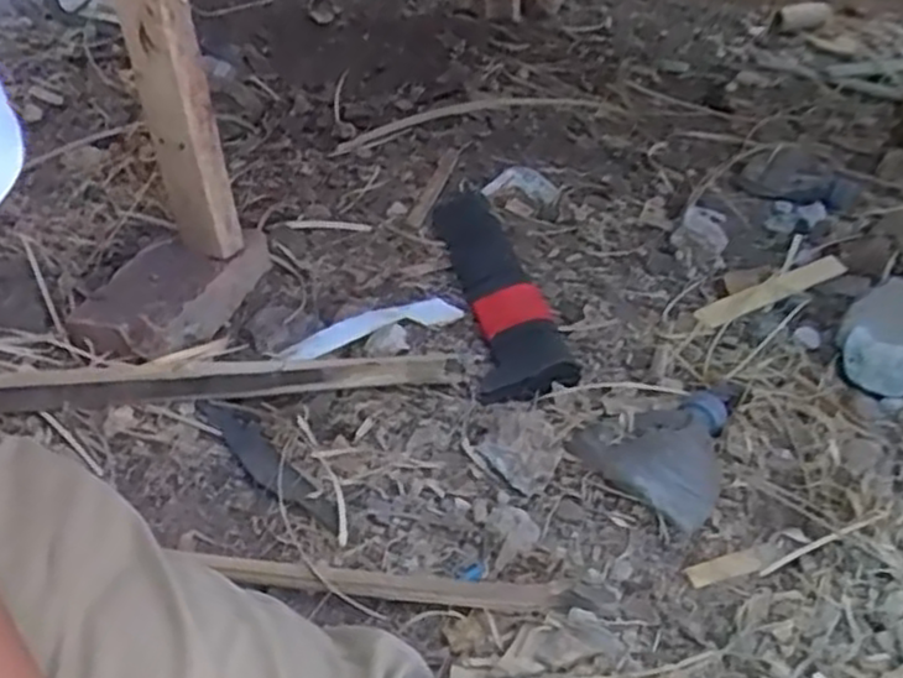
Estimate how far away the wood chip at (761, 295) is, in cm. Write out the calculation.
Opposite edges: (698, 321), (839, 262)
Actual size ≈ 14.3 cm
Apparent size = √((839 − 698)² + (321 − 262)²) = 153 px
Focal length ≈ 880 px
Depth = focal length × actual size ÷ apparent size = 880 × 14.3 ÷ 153 = 82.2 cm
